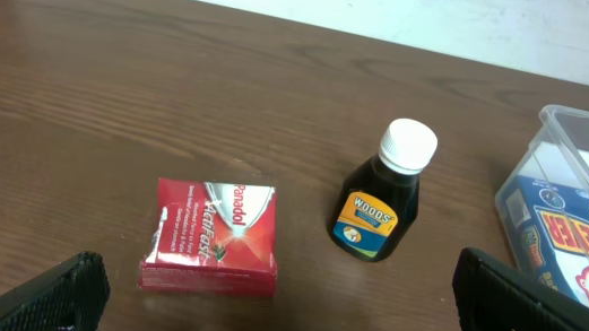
Input: With col = 1 - int(2 * x / width), which index would the white cap near x=408, y=145 get, column 0 or column 1?
Output: Column 0.
Input: To fill a windowsill from end to end, which would you need a greater number of, the red box near x=213, y=245 or the white cap near x=408, y=145?
Output: The white cap.
Input: Is the arm more likely to bump nearby things while moving the red box near x=213, y=245 than while moving the white cap near x=408, y=145?
Output: Yes.
Input: If this image were projected onto a see-through screen, is the white cap near x=408, y=145 on the left or right for viewers behind the screen?
Output: Left.
